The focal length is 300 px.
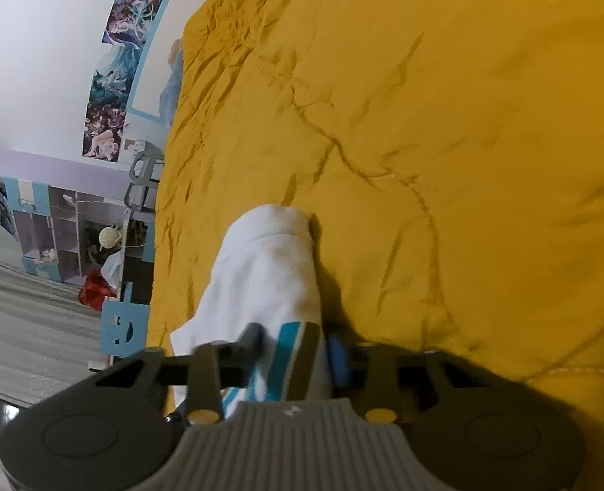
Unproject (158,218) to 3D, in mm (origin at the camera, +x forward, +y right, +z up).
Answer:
(862, -445, 90)

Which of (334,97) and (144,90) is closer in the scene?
(334,97)

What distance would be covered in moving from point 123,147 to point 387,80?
2.046 metres

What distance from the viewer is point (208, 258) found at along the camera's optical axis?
34.1 centimetres

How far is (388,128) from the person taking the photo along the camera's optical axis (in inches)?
4.43

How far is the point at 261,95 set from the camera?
12.67 inches

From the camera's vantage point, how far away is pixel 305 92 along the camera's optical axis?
0.645 feet

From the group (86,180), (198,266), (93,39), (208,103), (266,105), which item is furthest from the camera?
(86,180)

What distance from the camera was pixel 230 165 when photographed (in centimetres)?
36.6

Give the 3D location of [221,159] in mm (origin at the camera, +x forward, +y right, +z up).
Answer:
(444, -124, 135)

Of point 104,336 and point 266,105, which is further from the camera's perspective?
point 104,336

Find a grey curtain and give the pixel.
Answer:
(22,322)

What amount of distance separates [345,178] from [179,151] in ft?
2.961

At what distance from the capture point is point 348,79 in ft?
0.475

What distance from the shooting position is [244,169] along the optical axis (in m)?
0.298

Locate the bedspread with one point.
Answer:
(437, 128)

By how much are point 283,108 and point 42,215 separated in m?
2.342

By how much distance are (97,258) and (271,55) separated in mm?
2797

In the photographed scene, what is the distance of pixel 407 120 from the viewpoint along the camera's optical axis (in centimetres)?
10.4
